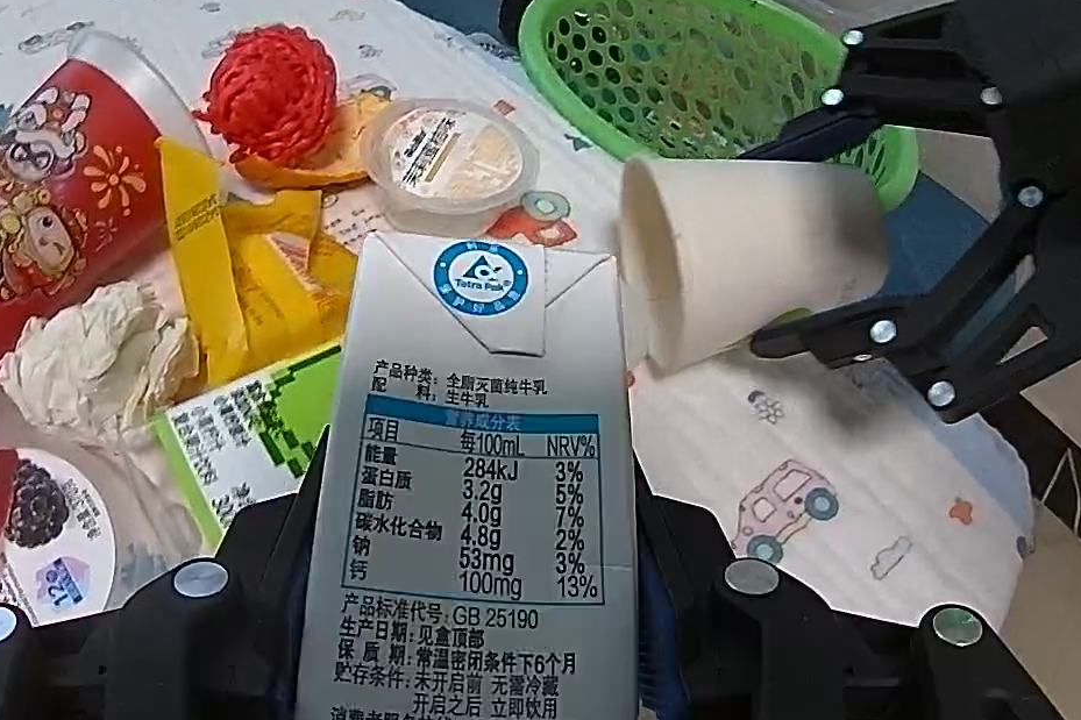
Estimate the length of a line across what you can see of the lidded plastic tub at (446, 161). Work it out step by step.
Actual size ≈ 6.9 cm
Opposite edges: (363, 168), (538, 168)
Size in the image = 538 - 363 = 175 px
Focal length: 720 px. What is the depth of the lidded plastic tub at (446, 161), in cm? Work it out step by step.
Depth = focal length · actual size / size in the image = 720 · 6.9 / 175 = 28.4 cm
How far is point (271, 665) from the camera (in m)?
0.07
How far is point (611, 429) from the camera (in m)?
0.10
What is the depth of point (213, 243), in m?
0.22
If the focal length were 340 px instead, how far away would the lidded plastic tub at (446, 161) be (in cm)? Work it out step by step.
Depth = focal length · actual size / size in the image = 340 · 6.9 / 175 = 13.4 cm
